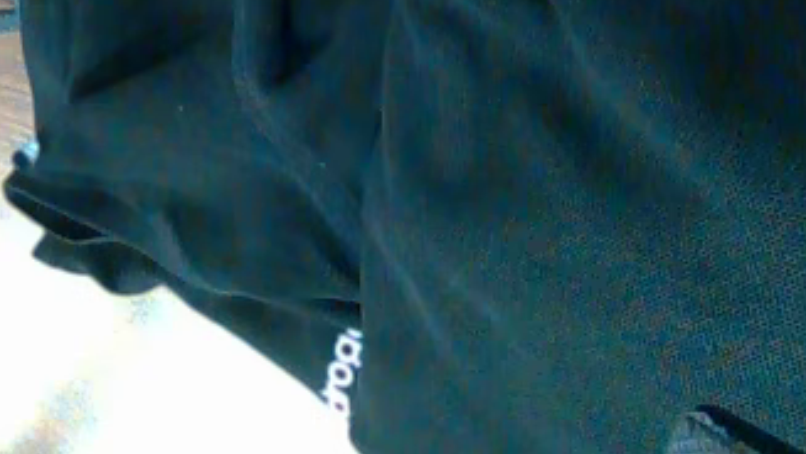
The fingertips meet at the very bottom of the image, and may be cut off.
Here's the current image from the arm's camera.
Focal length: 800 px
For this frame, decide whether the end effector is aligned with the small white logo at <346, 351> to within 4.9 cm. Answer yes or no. no
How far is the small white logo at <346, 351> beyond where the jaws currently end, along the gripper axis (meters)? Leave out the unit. 0.126
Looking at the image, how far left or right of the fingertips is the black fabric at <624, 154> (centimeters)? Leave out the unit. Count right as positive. 6.3
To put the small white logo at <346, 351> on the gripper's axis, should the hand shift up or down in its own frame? down
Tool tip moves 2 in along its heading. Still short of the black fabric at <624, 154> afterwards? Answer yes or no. yes
